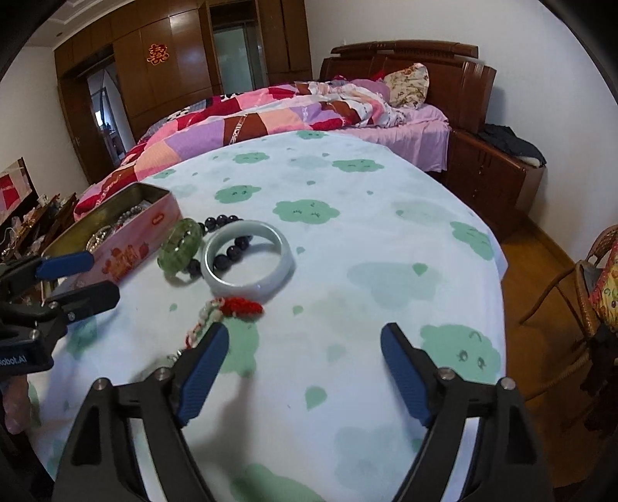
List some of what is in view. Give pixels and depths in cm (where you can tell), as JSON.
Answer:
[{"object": "pink tin box", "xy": [128, 247], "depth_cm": 19.8}, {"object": "table", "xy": [386, 239], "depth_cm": 19.1}, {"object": "wicker chair", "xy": [579, 294]}, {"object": "pale jade bangle", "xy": [247, 263]}, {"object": "green bangle", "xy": [182, 245]}, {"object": "nightstand", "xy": [494, 170], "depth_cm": 82.3}]

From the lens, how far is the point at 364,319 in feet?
0.468

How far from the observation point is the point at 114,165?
9.301 ft

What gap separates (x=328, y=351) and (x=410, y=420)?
6.3 cm

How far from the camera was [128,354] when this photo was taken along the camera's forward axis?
13.9 cm

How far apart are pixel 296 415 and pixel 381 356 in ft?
0.188

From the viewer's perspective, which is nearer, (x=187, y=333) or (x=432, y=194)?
(x=187, y=333)

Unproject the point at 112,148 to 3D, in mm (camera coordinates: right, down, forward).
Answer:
(-3336, -2027, 2800)

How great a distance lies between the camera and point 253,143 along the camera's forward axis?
419 millimetres

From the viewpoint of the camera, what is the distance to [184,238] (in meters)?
0.190

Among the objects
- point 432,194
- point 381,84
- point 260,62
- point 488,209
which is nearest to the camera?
point 432,194

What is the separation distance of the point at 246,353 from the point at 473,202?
141.5 cm

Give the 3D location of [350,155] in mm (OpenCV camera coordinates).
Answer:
(73, -164, 326)

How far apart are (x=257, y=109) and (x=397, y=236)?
41.82 inches

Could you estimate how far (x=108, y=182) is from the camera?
27.83 inches

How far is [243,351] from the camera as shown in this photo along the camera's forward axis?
139 mm

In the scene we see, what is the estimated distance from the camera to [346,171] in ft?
0.946

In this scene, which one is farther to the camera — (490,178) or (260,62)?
(260,62)
